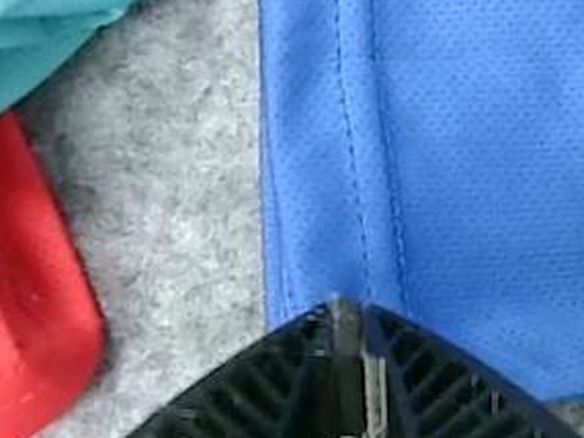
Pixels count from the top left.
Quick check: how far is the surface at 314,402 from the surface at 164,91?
2.6 in
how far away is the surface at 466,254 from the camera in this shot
5.7 in
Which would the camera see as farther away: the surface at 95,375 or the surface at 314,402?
The surface at 95,375
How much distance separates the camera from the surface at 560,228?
5.7 in
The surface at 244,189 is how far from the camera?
6.2 in
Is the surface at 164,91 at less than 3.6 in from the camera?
No
